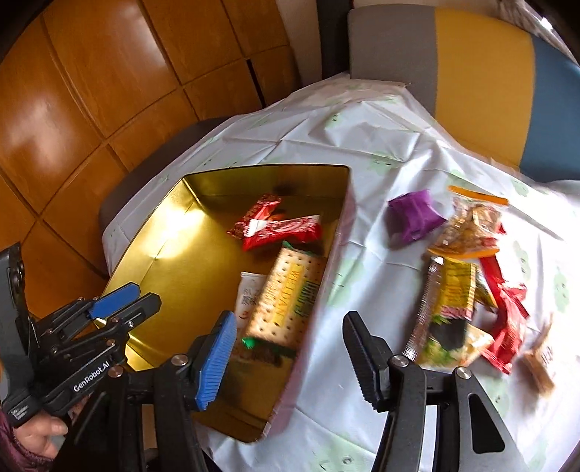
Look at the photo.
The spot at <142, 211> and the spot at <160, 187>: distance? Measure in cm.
7.6 cm
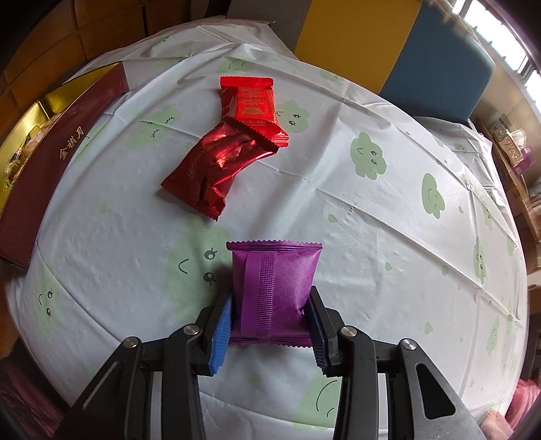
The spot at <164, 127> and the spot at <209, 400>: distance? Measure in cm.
22.1 cm
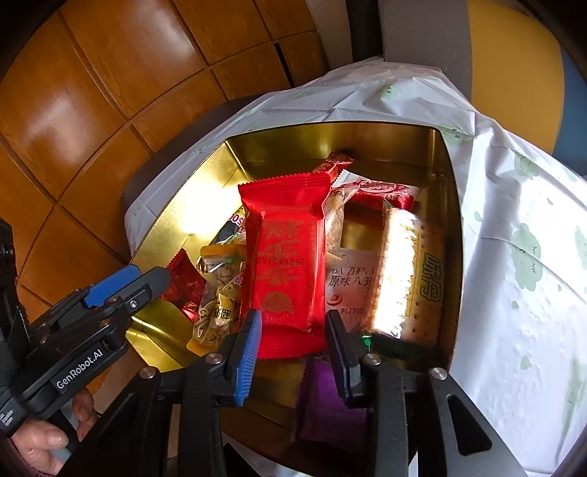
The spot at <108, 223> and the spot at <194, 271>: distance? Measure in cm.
74.0 cm
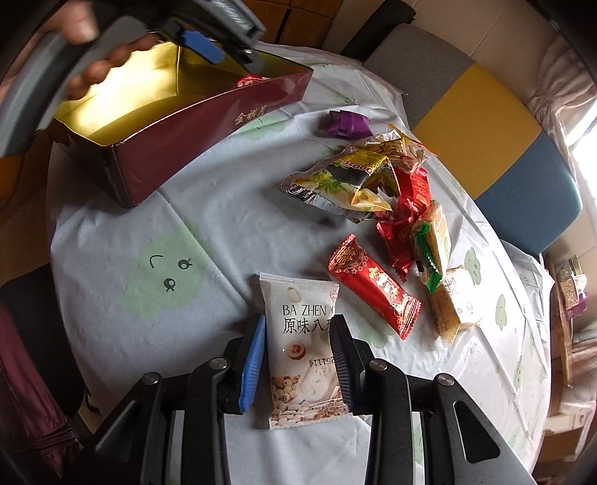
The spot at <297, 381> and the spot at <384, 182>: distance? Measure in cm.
17.0 cm
